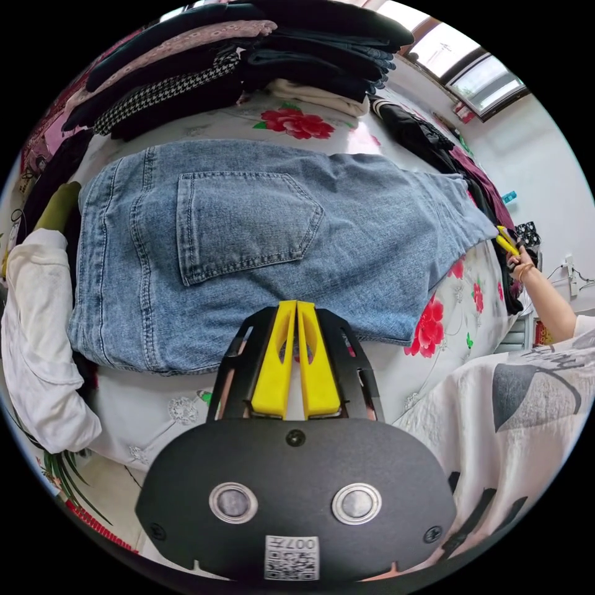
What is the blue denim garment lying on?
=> A white cover with red flowers
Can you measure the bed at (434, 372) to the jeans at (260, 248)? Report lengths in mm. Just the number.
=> 438
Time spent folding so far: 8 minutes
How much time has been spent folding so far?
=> 8 minutes have been spent folding so far.
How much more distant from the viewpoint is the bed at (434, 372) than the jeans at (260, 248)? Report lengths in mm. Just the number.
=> 88
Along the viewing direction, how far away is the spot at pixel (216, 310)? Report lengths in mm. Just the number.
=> 217
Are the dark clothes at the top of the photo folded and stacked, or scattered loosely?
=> Folded and stacked
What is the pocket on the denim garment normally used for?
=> It is used for holding small personal items.
